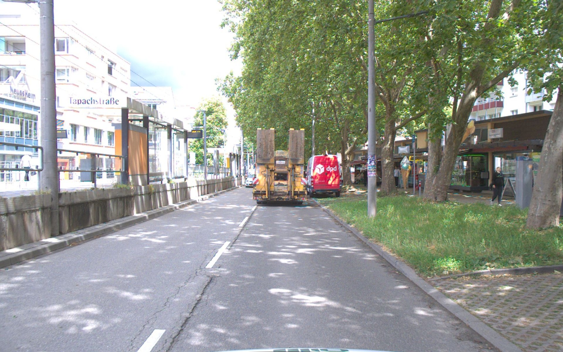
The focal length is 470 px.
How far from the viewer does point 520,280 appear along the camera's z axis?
21.8 ft

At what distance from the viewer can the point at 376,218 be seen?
13.1 metres

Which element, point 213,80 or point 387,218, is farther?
point 213,80

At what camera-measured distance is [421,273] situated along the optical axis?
7.21 m

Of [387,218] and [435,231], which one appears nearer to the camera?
[435,231]

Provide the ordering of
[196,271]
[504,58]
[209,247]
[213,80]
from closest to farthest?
[196,271] → [209,247] → [504,58] → [213,80]

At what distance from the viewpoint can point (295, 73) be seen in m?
28.1

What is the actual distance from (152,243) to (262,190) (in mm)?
11732

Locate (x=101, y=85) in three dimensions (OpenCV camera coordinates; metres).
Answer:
(-21.59, -9.74, 55.47)

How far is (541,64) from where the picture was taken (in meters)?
9.14

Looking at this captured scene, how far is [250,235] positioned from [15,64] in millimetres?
46006

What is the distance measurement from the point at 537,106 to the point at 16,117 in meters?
56.8

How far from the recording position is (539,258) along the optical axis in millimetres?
7366

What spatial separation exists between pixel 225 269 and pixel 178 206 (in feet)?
40.7

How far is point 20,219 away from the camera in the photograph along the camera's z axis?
8.40m

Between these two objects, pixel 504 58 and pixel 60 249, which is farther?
pixel 504 58

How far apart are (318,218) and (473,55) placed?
23.1 ft

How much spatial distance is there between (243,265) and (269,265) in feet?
1.49

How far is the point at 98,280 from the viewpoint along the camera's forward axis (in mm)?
6683

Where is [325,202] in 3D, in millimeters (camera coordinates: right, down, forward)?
(2042, 1487, 24833)

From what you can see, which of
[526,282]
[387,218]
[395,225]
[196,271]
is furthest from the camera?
[387,218]

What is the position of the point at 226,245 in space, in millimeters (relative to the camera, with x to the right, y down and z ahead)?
(-1271, 1479, 10113)

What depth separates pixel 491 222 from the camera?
34.8 feet
